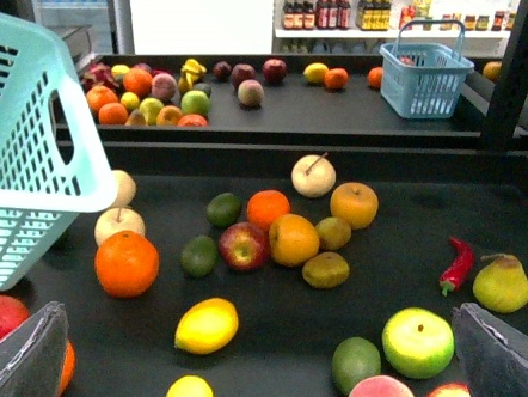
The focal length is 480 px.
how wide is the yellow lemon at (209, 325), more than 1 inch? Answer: Yes.
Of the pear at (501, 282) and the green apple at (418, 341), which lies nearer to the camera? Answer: The green apple.
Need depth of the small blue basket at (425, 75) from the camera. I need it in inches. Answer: Around 51.6 inches.
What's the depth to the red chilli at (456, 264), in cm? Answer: Around 75.5 centimeters.
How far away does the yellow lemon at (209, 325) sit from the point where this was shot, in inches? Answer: Around 23.9 inches.
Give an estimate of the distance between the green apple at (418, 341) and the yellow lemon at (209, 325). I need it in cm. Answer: Around 25.5 centimeters.
